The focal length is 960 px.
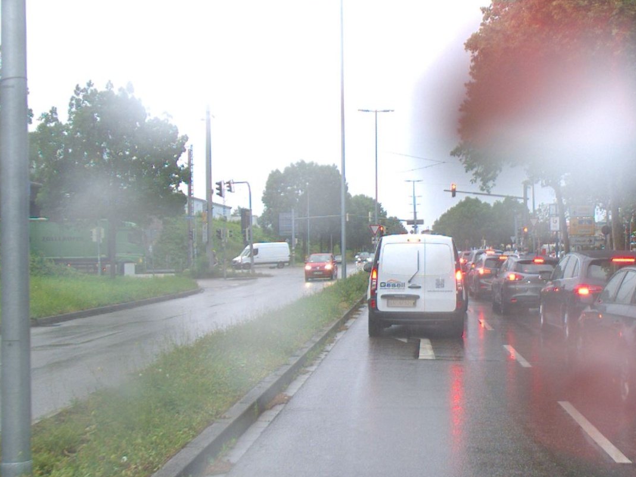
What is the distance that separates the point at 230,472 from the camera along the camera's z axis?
22.1ft

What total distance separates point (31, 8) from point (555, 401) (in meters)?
6.19

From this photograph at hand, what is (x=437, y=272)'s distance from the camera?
16.9 m

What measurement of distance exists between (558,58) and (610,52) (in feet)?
6.43

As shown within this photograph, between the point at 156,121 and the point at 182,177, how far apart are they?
9.78ft

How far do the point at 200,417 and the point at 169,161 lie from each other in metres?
40.1

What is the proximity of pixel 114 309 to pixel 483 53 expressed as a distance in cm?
1416

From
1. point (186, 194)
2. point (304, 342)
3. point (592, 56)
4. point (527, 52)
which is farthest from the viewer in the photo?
point (186, 194)

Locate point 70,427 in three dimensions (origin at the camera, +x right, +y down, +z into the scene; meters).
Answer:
(-1.82, 1.33, 7.32)

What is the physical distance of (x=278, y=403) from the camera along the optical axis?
975cm

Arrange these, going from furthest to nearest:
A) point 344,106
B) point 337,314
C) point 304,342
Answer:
point 344,106, point 337,314, point 304,342

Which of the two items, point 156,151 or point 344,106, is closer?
point 344,106

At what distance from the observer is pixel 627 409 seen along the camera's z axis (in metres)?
9.05

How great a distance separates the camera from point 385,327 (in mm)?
17097

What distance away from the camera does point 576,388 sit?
34.8ft

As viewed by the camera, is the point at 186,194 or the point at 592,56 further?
the point at 186,194

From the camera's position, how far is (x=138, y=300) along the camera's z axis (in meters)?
34.1

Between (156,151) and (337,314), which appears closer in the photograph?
(337,314)

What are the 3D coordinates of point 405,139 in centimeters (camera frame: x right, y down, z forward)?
(154, -167, 1696)

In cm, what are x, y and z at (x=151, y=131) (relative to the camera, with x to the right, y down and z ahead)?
(-746, -460, 4456)

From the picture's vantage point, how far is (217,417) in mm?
7982

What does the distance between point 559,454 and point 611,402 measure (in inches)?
94.9

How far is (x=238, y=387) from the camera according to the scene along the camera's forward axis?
9.48 meters
